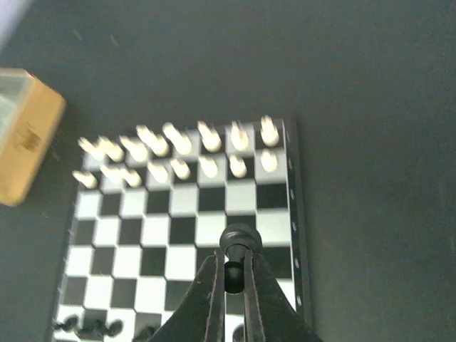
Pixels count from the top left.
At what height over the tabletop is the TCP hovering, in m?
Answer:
0.192
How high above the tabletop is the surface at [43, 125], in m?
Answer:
0.016
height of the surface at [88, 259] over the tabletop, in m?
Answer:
0.016
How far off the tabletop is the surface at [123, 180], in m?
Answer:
0.017
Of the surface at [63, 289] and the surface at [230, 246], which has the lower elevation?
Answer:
surface at [63, 289]
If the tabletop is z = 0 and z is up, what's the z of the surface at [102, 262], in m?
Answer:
0.016
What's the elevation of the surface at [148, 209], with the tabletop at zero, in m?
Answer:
0.017
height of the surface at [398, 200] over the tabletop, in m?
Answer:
0.000
